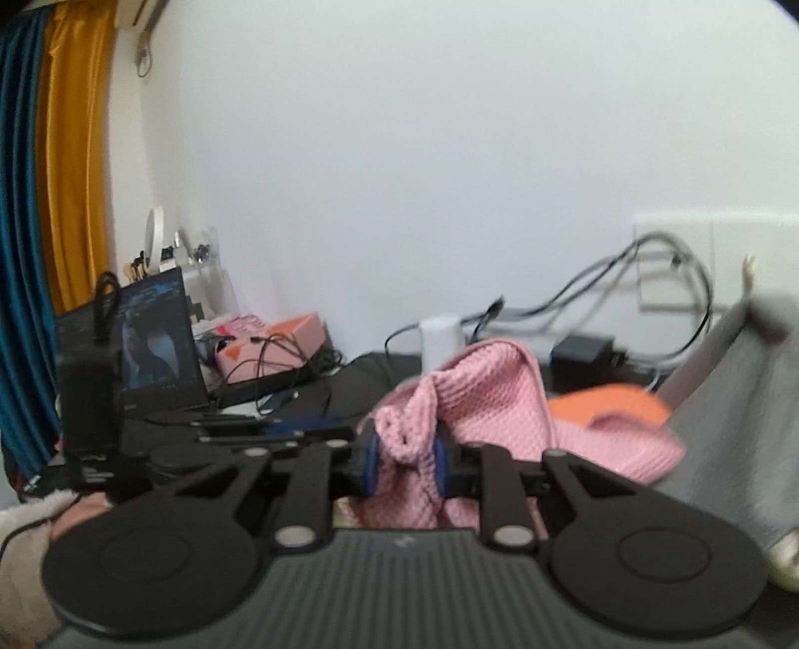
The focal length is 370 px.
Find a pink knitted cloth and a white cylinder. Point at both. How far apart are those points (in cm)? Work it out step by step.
Pink knitted cloth: pixel (489, 395), depth ≈ 13.1 cm
White cylinder: pixel (442, 332), depth ≈ 44.4 cm
Gap in the image plane ≈ 3.3 cm
Depth gap = 44.4 - 13.1 = 31.3 cm
Total distance = √(gap in the image plane² + depth gap²) = √(3.3² + 31.3²) = 31.5 cm
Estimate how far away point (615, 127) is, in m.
0.295
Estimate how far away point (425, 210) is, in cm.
49.5
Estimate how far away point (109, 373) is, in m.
0.143
